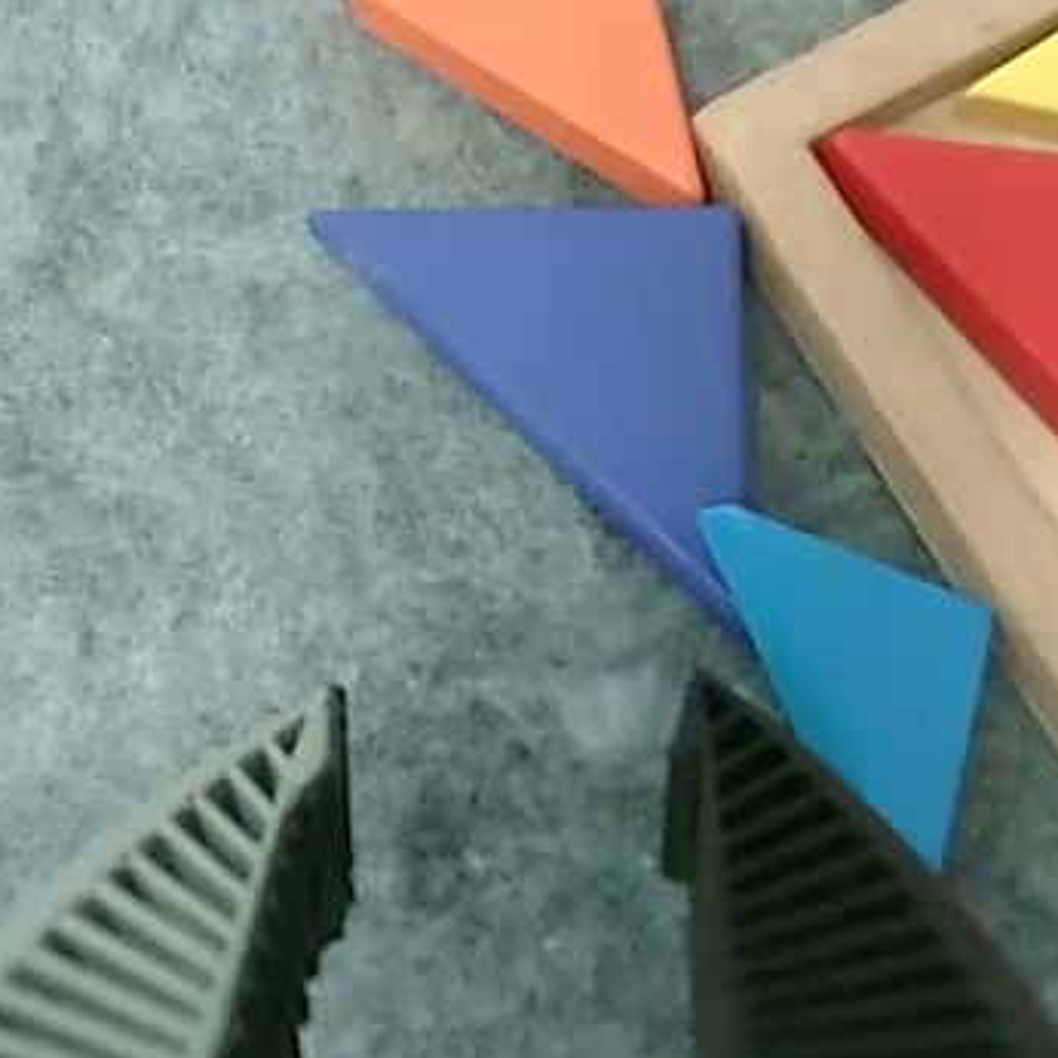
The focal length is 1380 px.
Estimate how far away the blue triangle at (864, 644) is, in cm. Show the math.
Actual size: about 3.4 cm
Endpoints: (727, 506), (967, 747)
Size in the image = sqrt((967 - 727)^2 + (747 - 506)^2) = 340 px
Distance from the camera = focal length * actual size / size in the image = 1380 * 3.4 / 340 = 13.8 cm
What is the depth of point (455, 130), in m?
0.161
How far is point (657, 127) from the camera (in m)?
0.154
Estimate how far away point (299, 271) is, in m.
0.158
